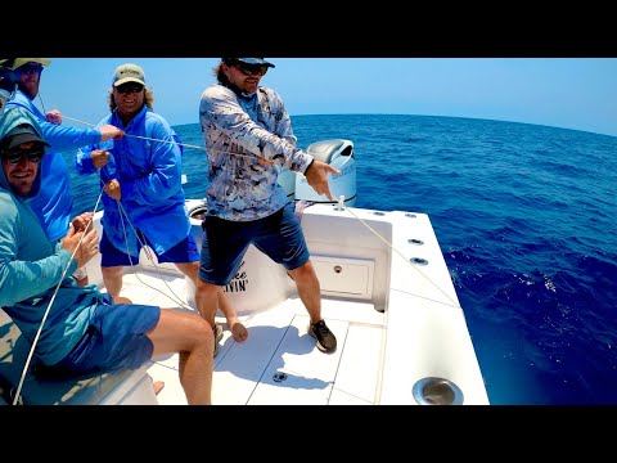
Question: Judging from the image, how far is the man wearing sunglasses near (255,187) from the man in blue long sleeve shirt near (144,189)? No need to be exact. Answer in a sentence.
Answer: It's about 0.7 meters.

Question: Judging from the image, how far is point (561,359) from point (247,358)? No need to be exact. Answer in a sentence.
Answer: It's about 2.9 meters.

Question: Judging from the image, how far is point (14,178) from point (18,88)? No need to be exact. Answer in a sentence.
Answer: It's about 1.1 meters.

Question: Along the viewing direction, how far away is point (18,88)? No need to be exact. Answer in a sentence.
Answer: It's 2.4 meters away.

Question: How far from the camera would you say the man wearing sunglasses near (255,187) is? No need to be exact. Tell me briefly.
Answer: Somewhere near 2.3 meters.

Question: Along the viewing direction, how far away is the man in blue long sleeve shirt near (144,189)? No need to be exact. Tell me briefly.
Answer: 2.6 meters from the camera.

